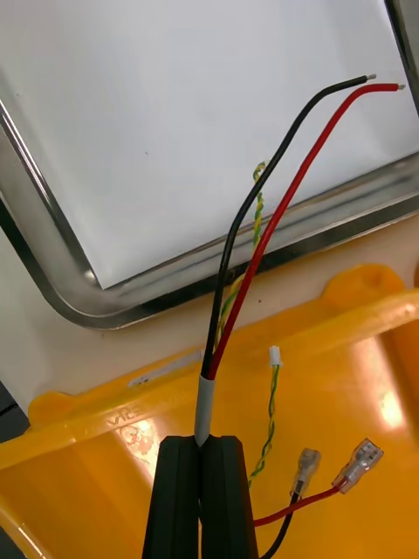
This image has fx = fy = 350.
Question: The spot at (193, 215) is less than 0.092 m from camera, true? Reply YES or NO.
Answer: NO

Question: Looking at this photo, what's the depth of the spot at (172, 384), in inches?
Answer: 7.1 in

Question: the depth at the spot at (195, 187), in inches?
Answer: 8.3 in

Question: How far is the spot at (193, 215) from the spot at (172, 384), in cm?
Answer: 10.2 cm

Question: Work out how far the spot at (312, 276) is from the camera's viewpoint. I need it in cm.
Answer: 22.2 cm

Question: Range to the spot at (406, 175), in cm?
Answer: 18.7 cm

